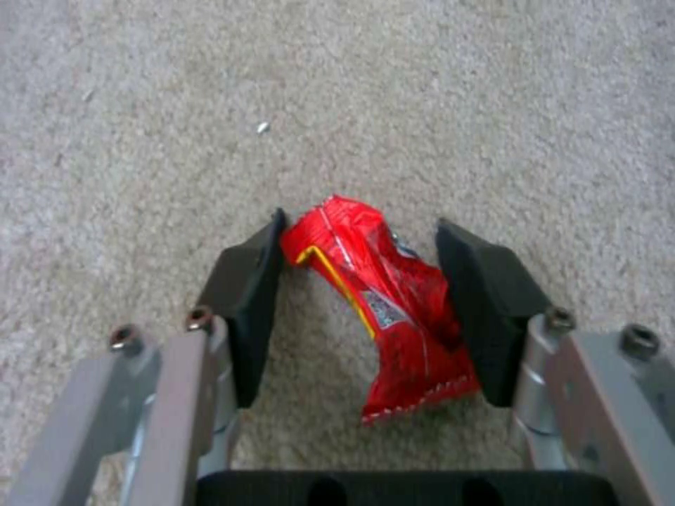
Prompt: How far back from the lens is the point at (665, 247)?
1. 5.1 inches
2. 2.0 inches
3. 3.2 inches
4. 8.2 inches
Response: 1.

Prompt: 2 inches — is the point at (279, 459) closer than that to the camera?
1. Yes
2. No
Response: 2.

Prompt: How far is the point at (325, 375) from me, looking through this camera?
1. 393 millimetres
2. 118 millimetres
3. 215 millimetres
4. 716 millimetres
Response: 2.

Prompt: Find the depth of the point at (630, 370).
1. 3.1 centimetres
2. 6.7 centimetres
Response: 2.

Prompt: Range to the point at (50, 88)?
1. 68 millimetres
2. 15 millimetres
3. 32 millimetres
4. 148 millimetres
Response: 4.

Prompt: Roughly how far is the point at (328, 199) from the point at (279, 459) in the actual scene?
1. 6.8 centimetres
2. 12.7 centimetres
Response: 1.

